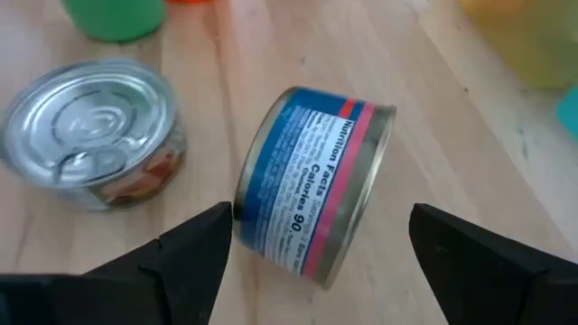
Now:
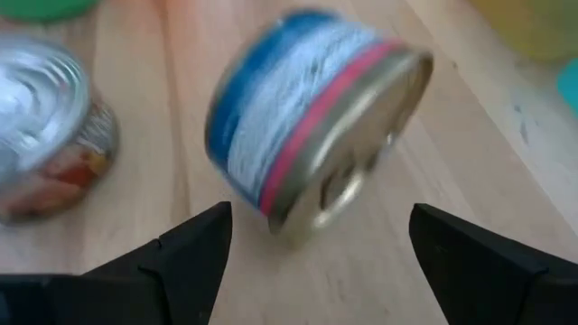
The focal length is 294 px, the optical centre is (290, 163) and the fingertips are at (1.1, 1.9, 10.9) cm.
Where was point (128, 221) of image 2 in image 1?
[198, 209]
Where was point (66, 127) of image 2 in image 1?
[160, 134]
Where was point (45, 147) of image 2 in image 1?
[145, 149]
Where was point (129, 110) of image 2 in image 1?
[193, 117]
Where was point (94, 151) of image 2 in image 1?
[174, 151]
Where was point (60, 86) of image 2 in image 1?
[153, 101]
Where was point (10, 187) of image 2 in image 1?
[120, 178]
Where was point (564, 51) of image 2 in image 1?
[563, 82]
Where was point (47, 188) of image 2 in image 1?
[142, 180]
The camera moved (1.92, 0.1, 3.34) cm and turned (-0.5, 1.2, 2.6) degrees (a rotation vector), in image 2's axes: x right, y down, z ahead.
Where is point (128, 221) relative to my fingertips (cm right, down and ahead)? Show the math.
Match in image 1: (198, 209)
Lens distortion: small
Corrected for the turn = (198, 209) rotated by (0.5, -1.2, -2.6) degrees = (193, 211)
Disparity in x = 193 - 128 = 65 px
Pixels from centre = 193 - 290 = -97 px
Depth = (focal length × move right - pixels from centre × move ahead) / disparity = (294 × 1.92 - (-97) × 3.34) / 65 = (564.48 - (-323.98)) / 65 = 888.46 / 65 = 13.7 cm
Right of the camera = (x - centre x) × depth / focal length = (128 - 290) × 13.7 / 294 = -7.5 cm
Down from the camera = (y - centre y) × depth / focal length = (221 - 163) × 13.7 / 294 = 2.7 cm
Offset = (right, down, depth) - fingertips = (-7.5, 2.7, 13.7) - (1.1, 1.9, 10.9) = (-8.6, 0.8, 2.8) cm
If I closed now, would that point be between the fingertips? no
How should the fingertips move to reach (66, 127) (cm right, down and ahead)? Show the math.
Match in image 1: (160, 134)
Lens distortion: small
Corrected for the turn = (160, 134) rotated by (0.5, -1.2, -2.6) degrees = (151, 137)
Disparity in x = 151 - 66 = 85 px
Pixels from centre = 151 - 290 = -139 px
Depth = (focal length × move right - pixels from centre × move ahead) / disparity = (294 × 1.92 - (-139) × 3.34) / 85 = (564.48 - (-464.26)) / 85 = 1028.74 / 85 = 12.1 cm
Right of the camera ≈ -9.4 cm
Down from the camera ≈ -1.5 cm
Offset = (right, down, depth) - fingertips = (-9.4, -1.5, 12.1) - (1.1, 1.9, 10.9) = (-10.5, -3.4, 1.2) cm
If I closed now, would that point be between the fingertips? no
